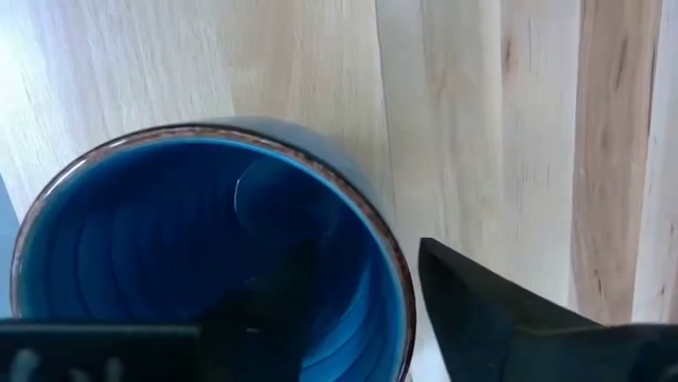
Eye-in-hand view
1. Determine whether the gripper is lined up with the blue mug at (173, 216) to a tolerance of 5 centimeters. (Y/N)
N
